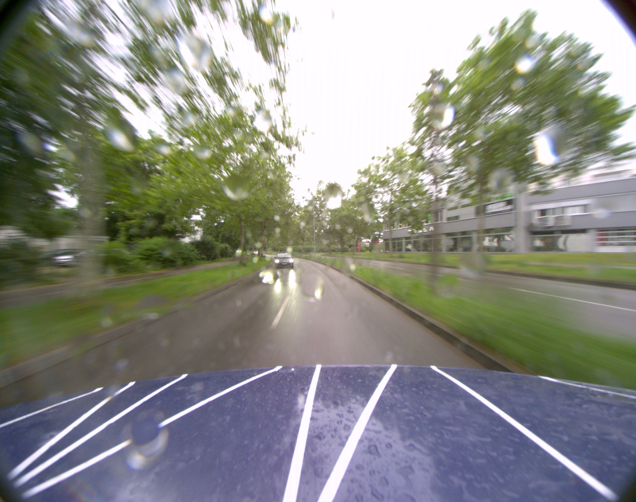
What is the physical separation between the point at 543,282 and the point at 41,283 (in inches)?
900

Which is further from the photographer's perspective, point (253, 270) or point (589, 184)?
point (589, 184)

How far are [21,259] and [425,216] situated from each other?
30.6 meters

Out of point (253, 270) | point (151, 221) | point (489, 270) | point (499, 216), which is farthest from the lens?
point (499, 216)

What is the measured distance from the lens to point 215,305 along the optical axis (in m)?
7.39

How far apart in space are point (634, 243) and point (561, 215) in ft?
22.0

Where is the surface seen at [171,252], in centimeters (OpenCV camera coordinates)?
(-1342, -10, 2024)

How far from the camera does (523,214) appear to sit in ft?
78.1

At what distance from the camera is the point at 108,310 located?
221 inches

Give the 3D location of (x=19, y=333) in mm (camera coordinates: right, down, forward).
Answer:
(-6064, 1615, 4512)

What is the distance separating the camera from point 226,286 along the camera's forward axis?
1069 centimetres

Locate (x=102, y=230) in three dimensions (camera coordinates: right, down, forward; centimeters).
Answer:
(-2313, -242, 2386)

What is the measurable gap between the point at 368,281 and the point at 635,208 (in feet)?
119

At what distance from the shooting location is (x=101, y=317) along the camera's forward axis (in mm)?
5701

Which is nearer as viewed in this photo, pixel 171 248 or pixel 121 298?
pixel 121 298

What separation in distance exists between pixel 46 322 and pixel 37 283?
8.88 metres

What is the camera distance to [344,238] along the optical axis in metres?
56.8

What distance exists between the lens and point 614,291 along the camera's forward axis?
24.6ft

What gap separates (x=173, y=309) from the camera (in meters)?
6.49

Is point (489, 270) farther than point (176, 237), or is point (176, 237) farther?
point (176, 237)

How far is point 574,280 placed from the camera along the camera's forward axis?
28.9 ft

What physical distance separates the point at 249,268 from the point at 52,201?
1153cm

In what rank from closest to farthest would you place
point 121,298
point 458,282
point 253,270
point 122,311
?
1. point 122,311
2. point 121,298
3. point 458,282
4. point 253,270
